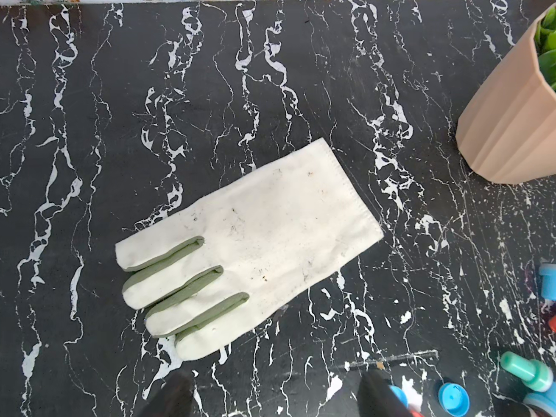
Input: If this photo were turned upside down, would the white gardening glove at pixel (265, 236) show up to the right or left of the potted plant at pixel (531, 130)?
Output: right
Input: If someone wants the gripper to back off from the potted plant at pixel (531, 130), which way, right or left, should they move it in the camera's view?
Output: left
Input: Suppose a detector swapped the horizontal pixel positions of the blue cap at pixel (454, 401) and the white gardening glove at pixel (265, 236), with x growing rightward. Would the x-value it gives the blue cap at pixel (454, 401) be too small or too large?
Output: too small
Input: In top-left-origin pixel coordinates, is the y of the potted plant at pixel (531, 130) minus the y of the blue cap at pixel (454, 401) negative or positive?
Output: negative
